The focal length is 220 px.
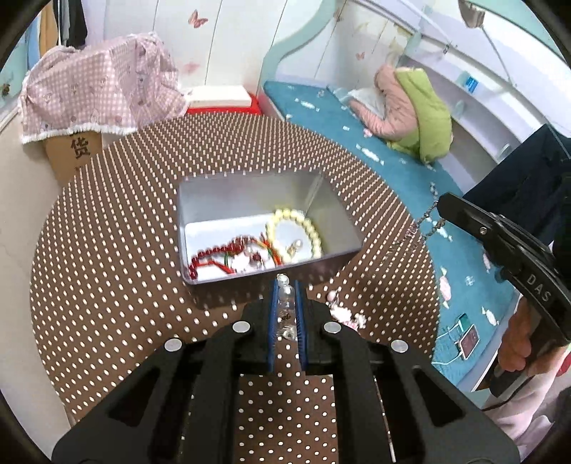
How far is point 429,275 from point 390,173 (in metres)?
0.84

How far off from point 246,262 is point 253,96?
147.6cm

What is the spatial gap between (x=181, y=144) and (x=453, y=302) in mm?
934

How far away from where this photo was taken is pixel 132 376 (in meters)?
0.04

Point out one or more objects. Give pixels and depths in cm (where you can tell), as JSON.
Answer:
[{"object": "blue blanket", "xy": [410, 168], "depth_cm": 108.9}, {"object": "cream bead bracelet", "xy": [314, 232]}, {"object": "pink charm", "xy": [343, 314], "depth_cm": 19.9}, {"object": "silver metal box", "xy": [200, 211], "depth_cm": 20.7}, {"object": "round brown dotted table", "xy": [107, 250], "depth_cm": 17.9}, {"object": "red bead bracelet", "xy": [207, 253]}]

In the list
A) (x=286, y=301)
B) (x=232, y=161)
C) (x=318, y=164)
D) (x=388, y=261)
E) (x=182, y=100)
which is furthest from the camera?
(x=182, y=100)

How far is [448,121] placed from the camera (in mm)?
963

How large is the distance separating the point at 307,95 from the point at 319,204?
1.38 m

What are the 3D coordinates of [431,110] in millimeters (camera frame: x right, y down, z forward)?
(870, -712, 941)

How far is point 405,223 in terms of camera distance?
0.32 metres

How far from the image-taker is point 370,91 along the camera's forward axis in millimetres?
1175

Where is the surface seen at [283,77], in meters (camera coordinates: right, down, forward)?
(-0.017, -1.108, 1.306)

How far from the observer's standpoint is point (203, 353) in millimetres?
66

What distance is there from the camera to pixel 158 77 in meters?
0.80

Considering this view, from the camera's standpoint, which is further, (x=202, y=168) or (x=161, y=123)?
(x=161, y=123)

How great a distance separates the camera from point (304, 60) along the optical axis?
122.7 centimetres

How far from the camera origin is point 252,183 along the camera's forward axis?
20.2 centimetres

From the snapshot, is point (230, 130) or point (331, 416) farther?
point (230, 130)
